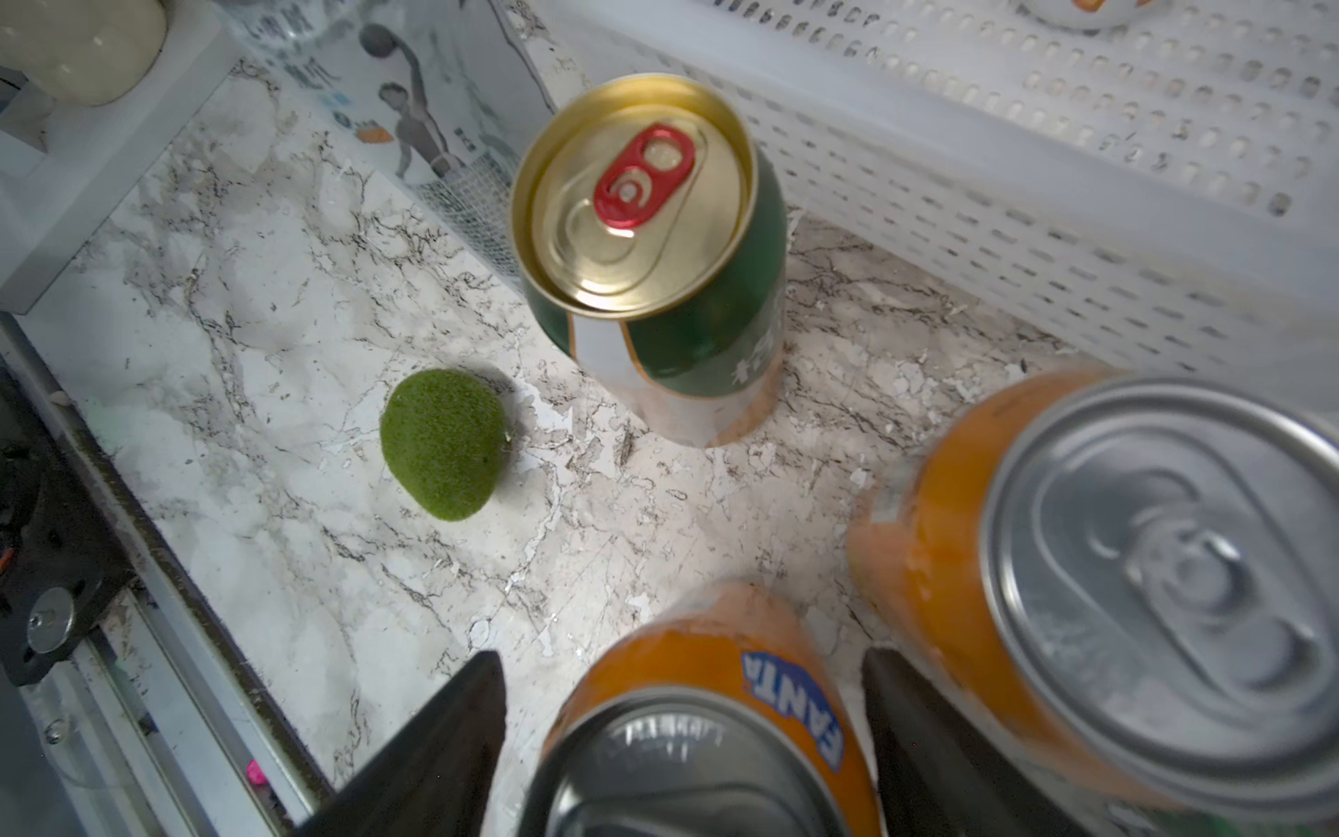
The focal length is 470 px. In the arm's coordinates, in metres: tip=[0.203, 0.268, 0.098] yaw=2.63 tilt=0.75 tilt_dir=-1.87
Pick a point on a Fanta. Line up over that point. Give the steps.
Fanta: pixel (723, 695)
Going straight down, the gripper lands at: (675, 683)
Gap right in the image: about 0.011 m
Gap up in the image: about 0.004 m
Image right, in the arm's axes = (cos(yaw), sin(yaw)) = (cos(2.63), sin(2.63)) = (-0.872, 0.490)
Image up, in the arm's axes = (-sin(yaw), cos(yaw)) = (-0.490, -0.872)
Move = gap right * image right + gap up * image up = 0.011 * (-0.872, 0.490) + 0.004 * (-0.490, -0.872) = (-0.012, 0.002) m
Target = tip + move = (0.203, 0.268) + (-0.012, 0.002) = (0.191, 0.270) m
Distance to move = sqrt((-0.012)^2 + 0.002^2) = 0.012 m
Lined up before the move (within 0.02 m)? 0.012 < 0.02, so yes
